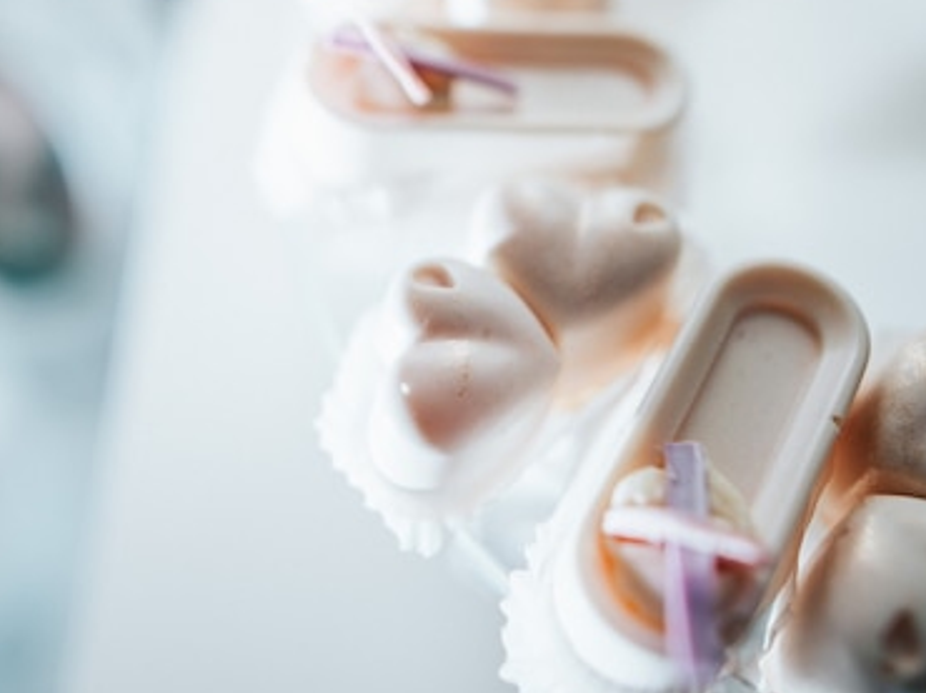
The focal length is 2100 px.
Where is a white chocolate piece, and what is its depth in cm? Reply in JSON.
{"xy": [747, 436], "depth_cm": 29.8}
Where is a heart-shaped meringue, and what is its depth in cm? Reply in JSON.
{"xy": [909, 616], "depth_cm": 27.7}
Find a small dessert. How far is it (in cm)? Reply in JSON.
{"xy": [727, 531], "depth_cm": 27.8}
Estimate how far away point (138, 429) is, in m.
0.37
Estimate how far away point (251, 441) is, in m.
0.37
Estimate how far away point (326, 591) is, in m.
0.36
